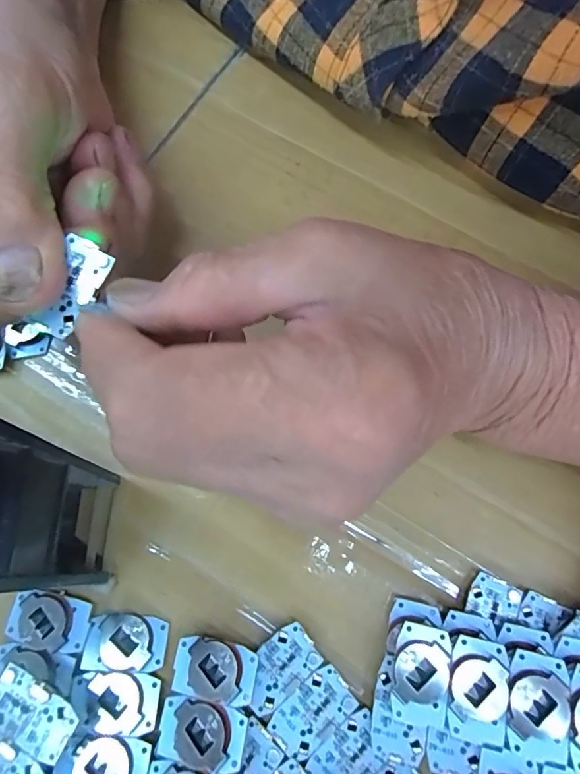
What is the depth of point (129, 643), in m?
0.17
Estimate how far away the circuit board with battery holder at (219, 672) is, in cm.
16.2
